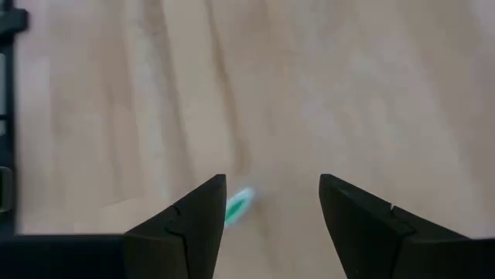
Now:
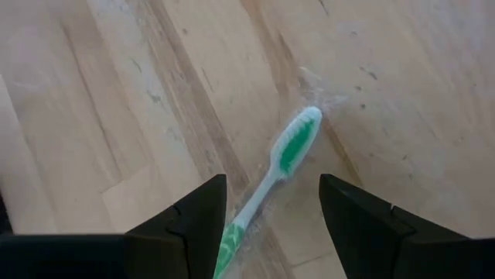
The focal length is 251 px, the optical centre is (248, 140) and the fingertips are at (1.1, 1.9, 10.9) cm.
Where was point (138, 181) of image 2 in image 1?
[132, 204]
